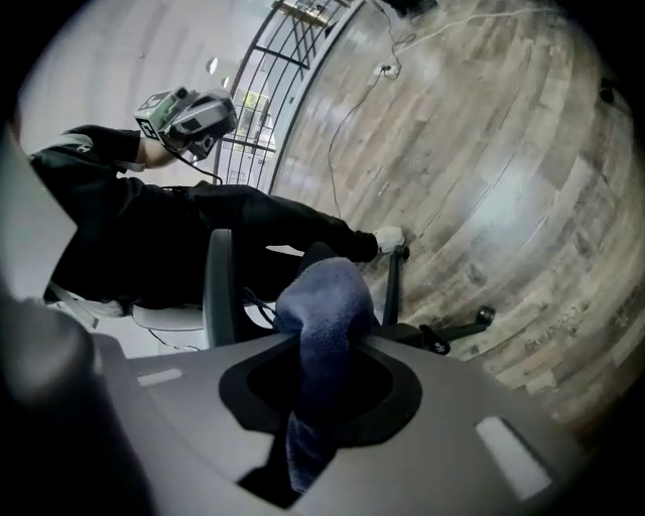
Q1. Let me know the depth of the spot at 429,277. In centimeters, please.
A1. 54.4

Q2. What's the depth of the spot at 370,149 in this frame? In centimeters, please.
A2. 76.7

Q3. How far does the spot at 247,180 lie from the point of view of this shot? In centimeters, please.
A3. 267.1

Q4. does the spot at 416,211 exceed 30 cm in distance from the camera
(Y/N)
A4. Y

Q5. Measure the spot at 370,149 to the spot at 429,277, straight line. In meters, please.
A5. 0.772

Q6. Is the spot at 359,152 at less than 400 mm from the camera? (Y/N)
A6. N

